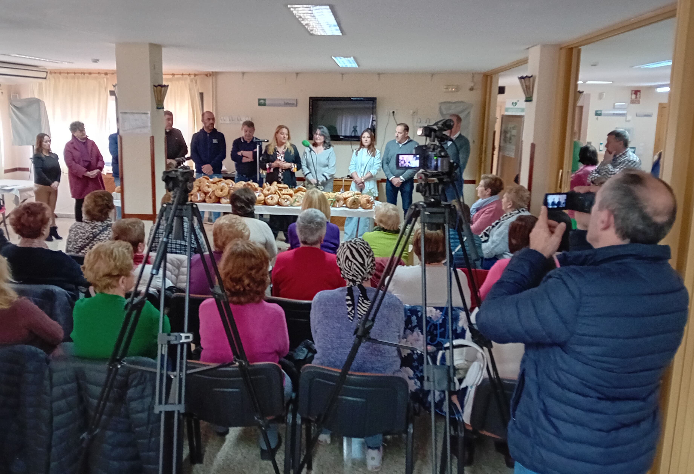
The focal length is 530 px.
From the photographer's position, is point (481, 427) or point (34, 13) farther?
point (34, 13)

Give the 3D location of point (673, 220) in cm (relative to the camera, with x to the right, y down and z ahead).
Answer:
(76, -4, 124)

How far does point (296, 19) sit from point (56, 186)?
14.8ft

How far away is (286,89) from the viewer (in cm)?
853

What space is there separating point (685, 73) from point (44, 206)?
3016mm

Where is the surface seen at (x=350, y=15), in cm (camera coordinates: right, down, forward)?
(2, -154, 370)

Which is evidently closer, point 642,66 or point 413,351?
point 413,351

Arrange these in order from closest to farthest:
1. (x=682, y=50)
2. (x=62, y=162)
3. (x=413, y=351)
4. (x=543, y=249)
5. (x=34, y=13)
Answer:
1. (x=543, y=249)
2. (x=682, y=50)
3. (x=413, y=351)
4. (x=34, y=13)
5. (x=62, y=162)

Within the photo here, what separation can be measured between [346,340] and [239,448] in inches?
34.8

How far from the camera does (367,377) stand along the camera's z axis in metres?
1.87

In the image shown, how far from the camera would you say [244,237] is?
294 centimetres

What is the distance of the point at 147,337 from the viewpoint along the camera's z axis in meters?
2.06

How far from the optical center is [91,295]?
9.12ft

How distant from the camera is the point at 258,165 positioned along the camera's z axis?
19.3 ft

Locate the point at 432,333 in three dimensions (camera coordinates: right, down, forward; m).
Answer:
(0.37, 0.41, 2.29)

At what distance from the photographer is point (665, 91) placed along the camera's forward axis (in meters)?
9.76

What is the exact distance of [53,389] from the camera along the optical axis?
187 cm

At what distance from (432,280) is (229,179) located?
6.02m

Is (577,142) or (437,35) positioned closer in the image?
(437,35)

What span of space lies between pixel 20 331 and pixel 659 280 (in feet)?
6.79

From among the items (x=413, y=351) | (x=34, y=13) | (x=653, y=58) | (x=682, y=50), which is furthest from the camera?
(x=653, y=58)

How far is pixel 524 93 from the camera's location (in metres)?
5.24

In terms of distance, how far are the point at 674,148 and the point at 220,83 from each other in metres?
7.81
